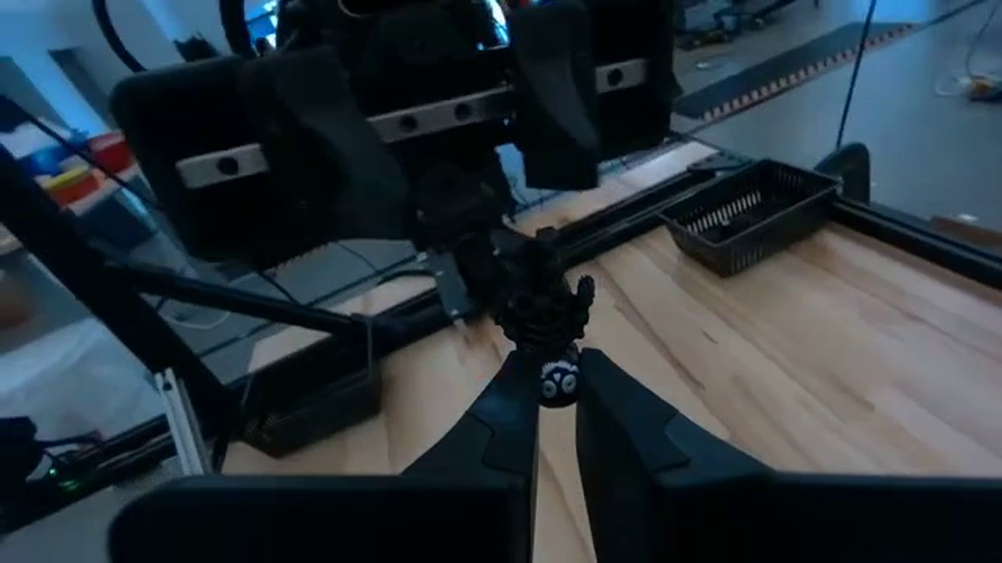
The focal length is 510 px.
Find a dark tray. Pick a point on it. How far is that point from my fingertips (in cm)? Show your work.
Where the fingertips would meet: at (555, 371), depth ≈ 10.9 cm
Dark tray: at (771, 197), depth ≈ 59.9 cm
Ahead = object depth - fingertip depth = 59.9 - 10.9 = 49.0 cm
Right of the fingertips ≈ 30.4 cm
Down from the fingertips ≈ -12.2 cm
Total distance = √(ahead² + right² + down²) = √(49.0² + 30.4² + (-12.2)²) = 58.9 cm
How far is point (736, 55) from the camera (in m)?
3.841
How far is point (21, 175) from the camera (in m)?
0.441
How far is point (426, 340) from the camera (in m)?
0.624
